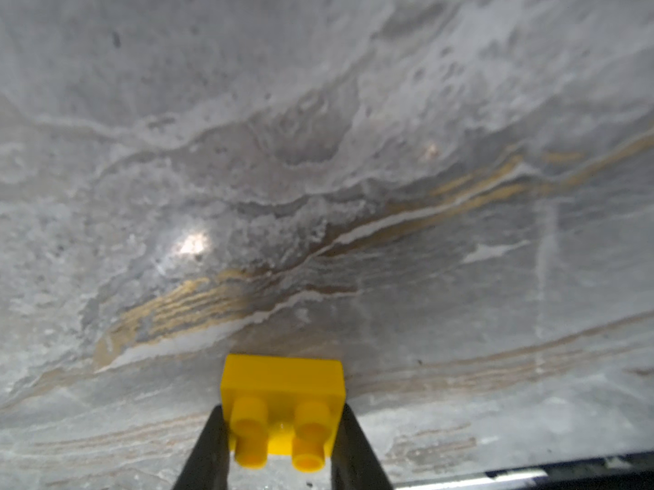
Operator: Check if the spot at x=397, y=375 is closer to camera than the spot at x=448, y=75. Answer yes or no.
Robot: no
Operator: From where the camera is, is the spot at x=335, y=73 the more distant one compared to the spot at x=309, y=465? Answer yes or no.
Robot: no
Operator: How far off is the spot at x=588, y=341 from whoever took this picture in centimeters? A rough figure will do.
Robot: 9cm
